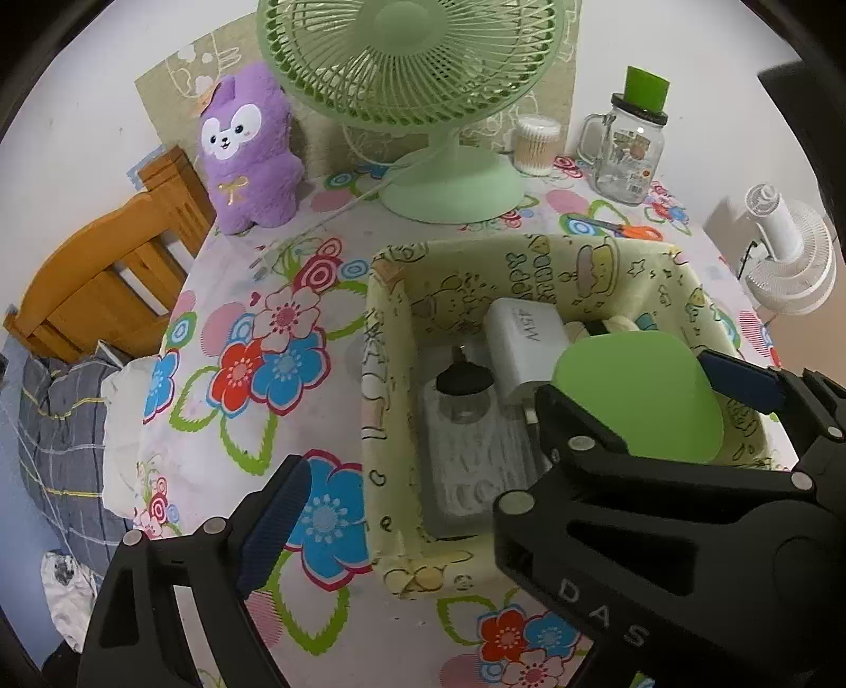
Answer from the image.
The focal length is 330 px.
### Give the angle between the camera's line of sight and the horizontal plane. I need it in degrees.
58

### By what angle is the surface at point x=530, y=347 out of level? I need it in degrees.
11

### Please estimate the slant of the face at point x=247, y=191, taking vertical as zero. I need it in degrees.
13

